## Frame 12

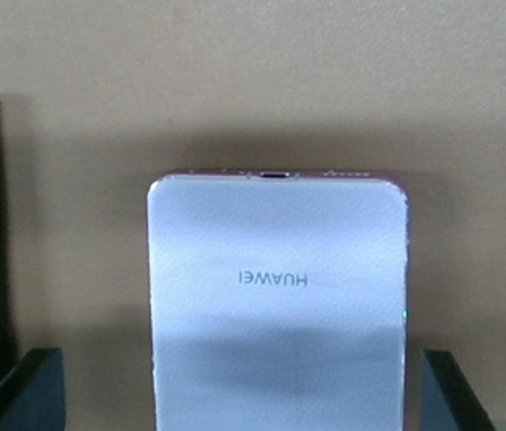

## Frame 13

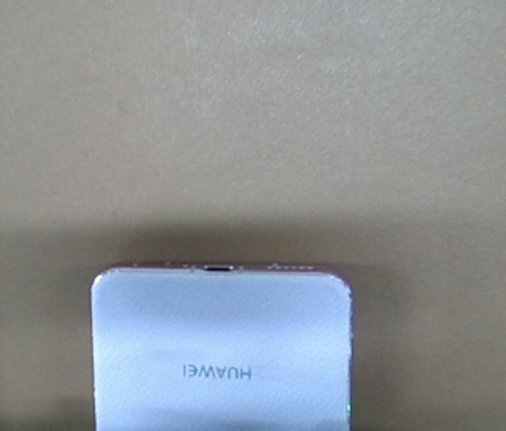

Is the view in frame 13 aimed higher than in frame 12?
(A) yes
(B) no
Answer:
(A) yes
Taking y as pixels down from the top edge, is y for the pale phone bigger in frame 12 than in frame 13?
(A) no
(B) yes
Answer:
(A) no
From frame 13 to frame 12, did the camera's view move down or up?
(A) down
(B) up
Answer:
(A) down
